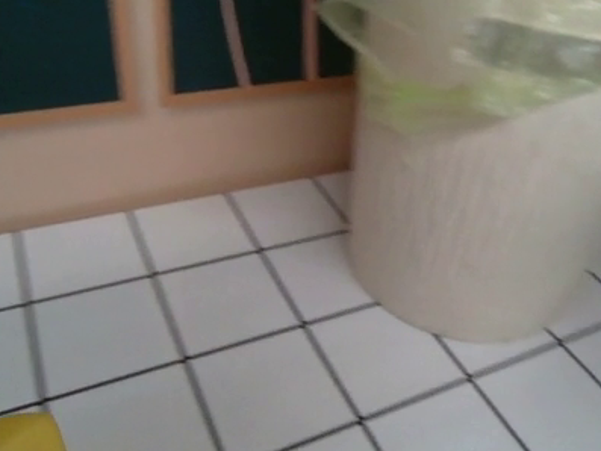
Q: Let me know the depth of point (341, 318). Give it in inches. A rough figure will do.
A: 20 inches
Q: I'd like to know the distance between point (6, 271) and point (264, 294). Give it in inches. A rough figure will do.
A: 9 inches
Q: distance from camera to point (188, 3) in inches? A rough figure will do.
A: 20 inches
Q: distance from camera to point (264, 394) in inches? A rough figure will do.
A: 17 inches
